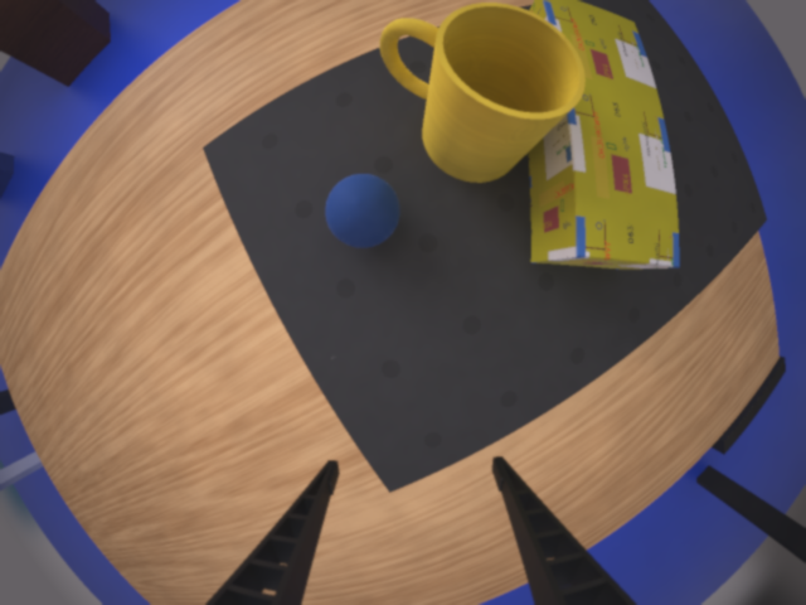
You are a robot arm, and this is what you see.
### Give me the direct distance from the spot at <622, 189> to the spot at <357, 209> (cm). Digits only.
14.4

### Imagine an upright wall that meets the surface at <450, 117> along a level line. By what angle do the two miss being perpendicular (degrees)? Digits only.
90

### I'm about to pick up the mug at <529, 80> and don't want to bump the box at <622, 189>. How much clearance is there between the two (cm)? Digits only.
0.5

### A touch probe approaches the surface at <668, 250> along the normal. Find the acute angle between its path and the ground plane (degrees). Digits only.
90

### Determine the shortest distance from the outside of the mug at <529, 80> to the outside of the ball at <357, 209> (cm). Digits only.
3.7

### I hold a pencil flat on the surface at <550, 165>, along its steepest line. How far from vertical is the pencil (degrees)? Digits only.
0

